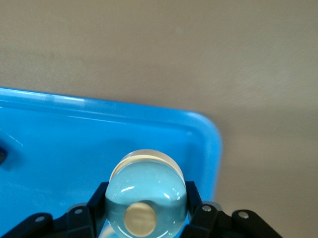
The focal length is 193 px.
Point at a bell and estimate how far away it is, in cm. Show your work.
Position in the image: (146, 178)
Opposite edges: (105, 193), (186, 193)
Apparent size = 186 - 105 = 81 px
Actual size: about 5.4 cm
Distance from the camera = focal length * actual size / apparent size = 193 * 5.4 / 81 = 12.9 cm
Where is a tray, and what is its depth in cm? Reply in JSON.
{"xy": [60, 149], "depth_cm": 21.9}
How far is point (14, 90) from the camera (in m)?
0.18
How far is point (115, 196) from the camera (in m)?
0.12
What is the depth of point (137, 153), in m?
0.15
